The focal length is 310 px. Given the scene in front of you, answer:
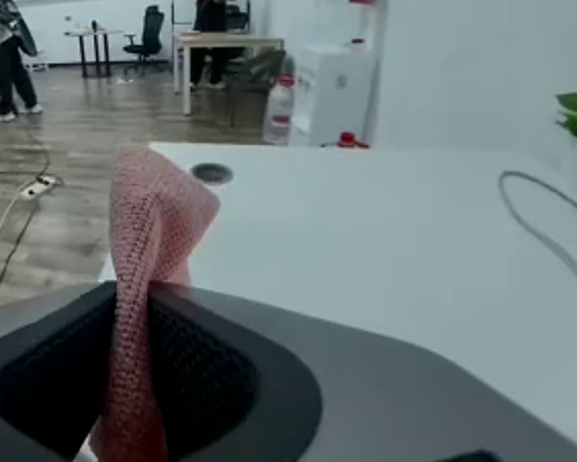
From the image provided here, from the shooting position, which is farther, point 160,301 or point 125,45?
point 125,45

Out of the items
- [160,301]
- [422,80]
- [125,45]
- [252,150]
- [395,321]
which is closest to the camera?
[160,301]

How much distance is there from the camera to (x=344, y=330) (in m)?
0.091

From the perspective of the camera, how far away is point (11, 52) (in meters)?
1.794

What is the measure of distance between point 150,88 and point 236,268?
4.020 m

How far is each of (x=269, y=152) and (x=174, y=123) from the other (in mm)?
2394

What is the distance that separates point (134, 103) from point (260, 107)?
144.6 cm

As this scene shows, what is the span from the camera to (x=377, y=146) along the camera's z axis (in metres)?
1.516

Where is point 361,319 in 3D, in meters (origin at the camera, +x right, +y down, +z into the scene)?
(0.069, 0.082, 0.320)

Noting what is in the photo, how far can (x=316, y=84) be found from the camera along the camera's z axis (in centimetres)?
138.8

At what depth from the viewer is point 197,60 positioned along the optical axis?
328.4cm

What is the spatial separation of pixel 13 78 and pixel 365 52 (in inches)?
124.67

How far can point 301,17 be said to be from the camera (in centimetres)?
220.3

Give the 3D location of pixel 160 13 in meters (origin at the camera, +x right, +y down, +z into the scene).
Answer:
(-1.742, -3.355, 3.748)

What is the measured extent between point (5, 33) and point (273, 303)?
340.4 centimetres

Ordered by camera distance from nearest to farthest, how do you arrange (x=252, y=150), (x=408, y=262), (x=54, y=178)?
(x=408, y=262) < (x=252, y=150) < (x=54, y=178)

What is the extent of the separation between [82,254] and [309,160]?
118.3 centimetres

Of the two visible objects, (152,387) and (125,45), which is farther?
(125,45)

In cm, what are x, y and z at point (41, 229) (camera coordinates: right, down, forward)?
(-118.3, 7.3, 124.3)

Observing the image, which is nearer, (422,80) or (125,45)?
(422,80)

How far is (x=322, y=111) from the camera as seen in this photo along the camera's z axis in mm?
1463

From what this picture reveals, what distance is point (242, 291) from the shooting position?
12.53 inches

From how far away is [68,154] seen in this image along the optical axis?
183.6cm
